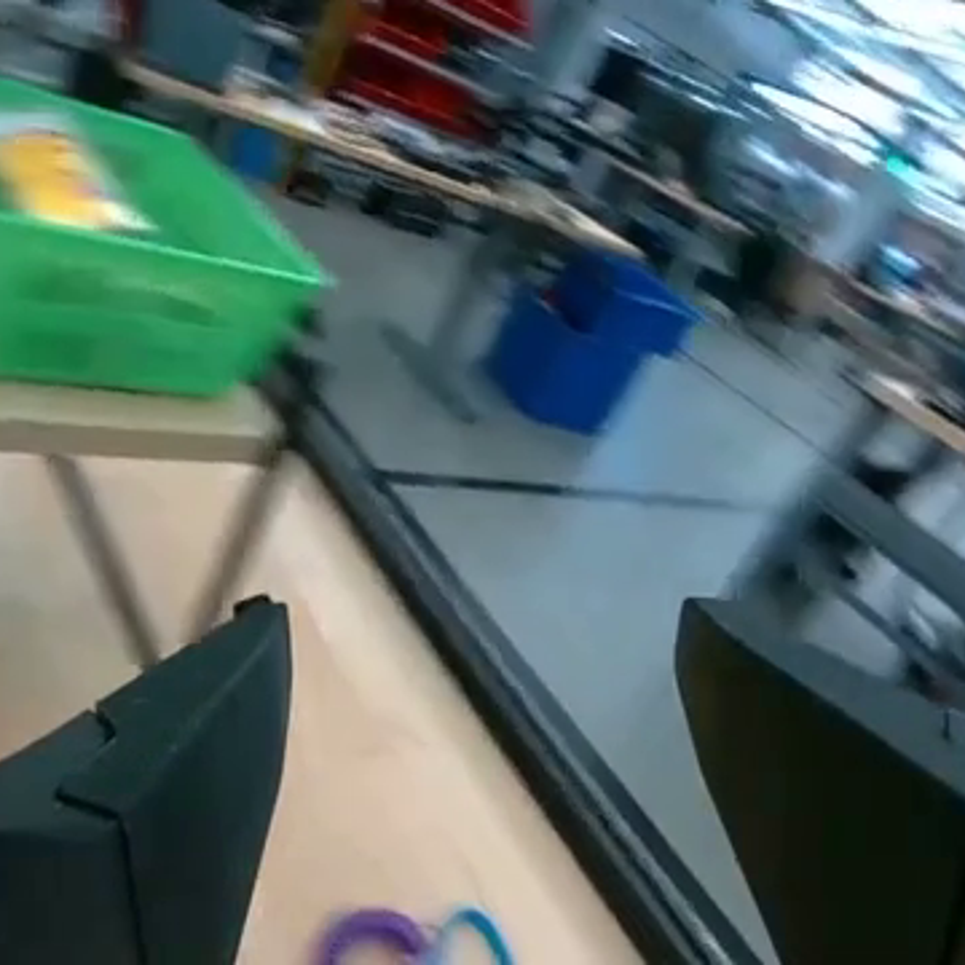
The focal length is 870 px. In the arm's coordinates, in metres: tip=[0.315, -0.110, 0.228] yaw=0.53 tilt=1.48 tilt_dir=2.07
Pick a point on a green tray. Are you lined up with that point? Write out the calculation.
Green tray: at (154, 309)
Where the gripper would land, going straight down: below the image
Gap right in the image ~ -0.081 m
Gap up in the image ~ 0.181 m
Image right, in the arm's axes = (cos(yaw), sin(yaw)) = (cos(0.53), sin(0.53)) = (0.863, 0.506)
Image up, in the arm's axes = (-sin(yaw), cos(yaw)) = (-0.506, 0.863)
Move = gap right * image right + gap up * image up = -0.081 * (0.863, 0.506) + 0.181 * (-0.506, 0.863) = (-0.161, 0.115) m
Target = tip + move = (0.315, -0.110) + (-0.161, 0.115) = (0.154, 0.005) m
Length of the move = sqrt((-0.161)**2 + 0.115**2) = 0.198 m
Lined up (within 0.02 m)? 0.198 >= 0.02, so no
